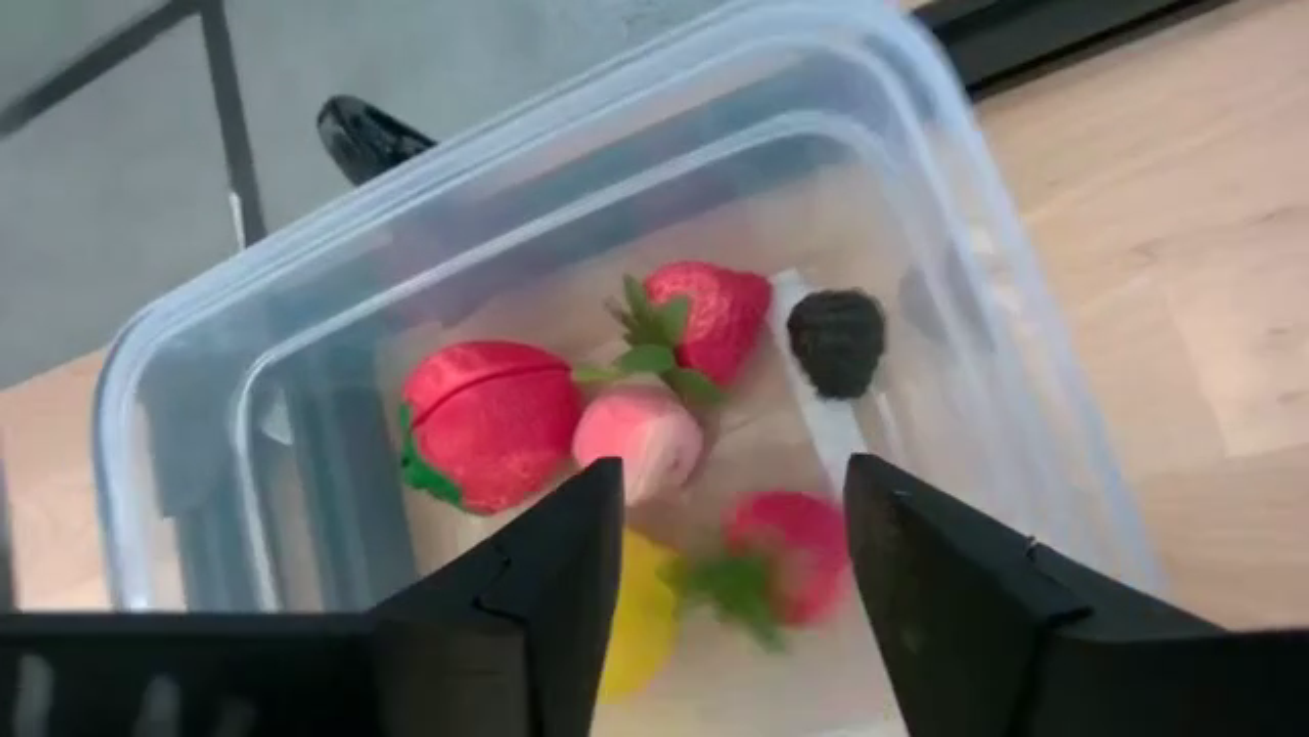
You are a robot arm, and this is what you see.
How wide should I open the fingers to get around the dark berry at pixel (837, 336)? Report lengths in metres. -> 0.023 metres.
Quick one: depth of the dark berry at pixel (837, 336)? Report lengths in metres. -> 0.162 metres.
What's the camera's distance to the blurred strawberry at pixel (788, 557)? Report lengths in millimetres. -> 167 millimetres.
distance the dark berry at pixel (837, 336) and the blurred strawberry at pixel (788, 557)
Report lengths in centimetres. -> 5.7 centimetres.
